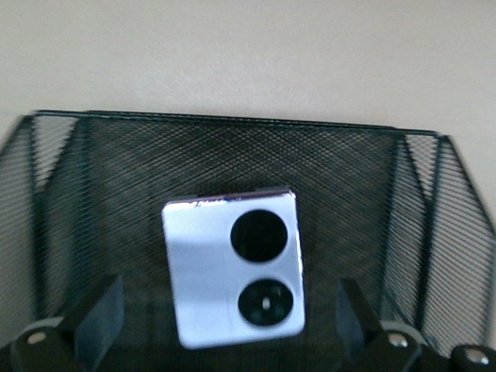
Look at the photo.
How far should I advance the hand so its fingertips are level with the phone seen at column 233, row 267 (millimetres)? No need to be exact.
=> 40 millimetres
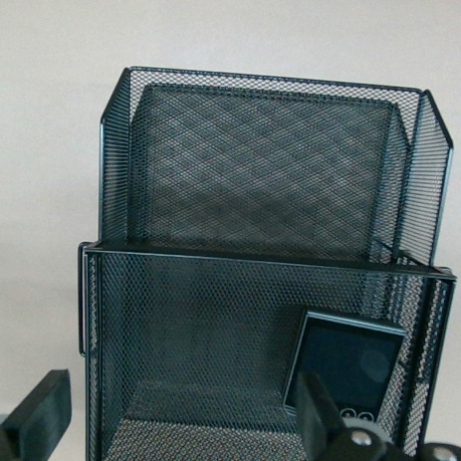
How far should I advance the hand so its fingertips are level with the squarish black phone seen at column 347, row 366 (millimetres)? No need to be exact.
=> 109 millimetres
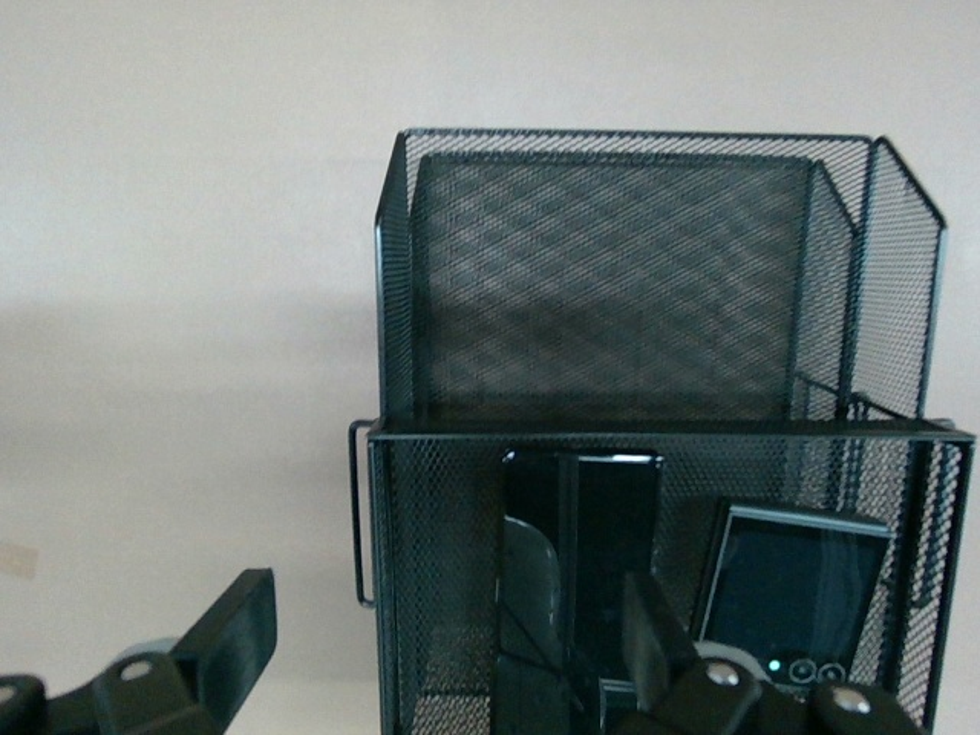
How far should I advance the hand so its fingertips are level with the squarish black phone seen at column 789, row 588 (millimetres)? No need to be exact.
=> 92 millimetres
